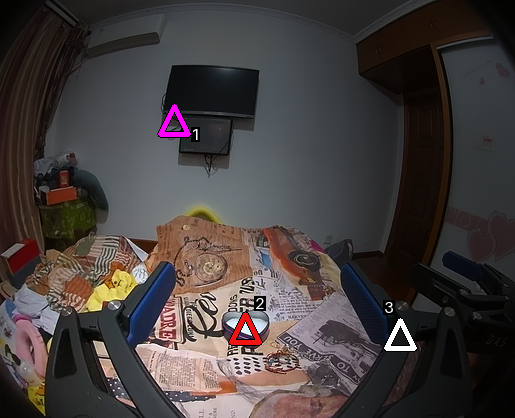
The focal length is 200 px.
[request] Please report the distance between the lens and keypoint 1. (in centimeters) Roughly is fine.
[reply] 138 cm.
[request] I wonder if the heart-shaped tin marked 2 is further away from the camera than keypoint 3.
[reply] Yes.
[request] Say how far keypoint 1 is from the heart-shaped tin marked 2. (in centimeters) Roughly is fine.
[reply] 155 cm.
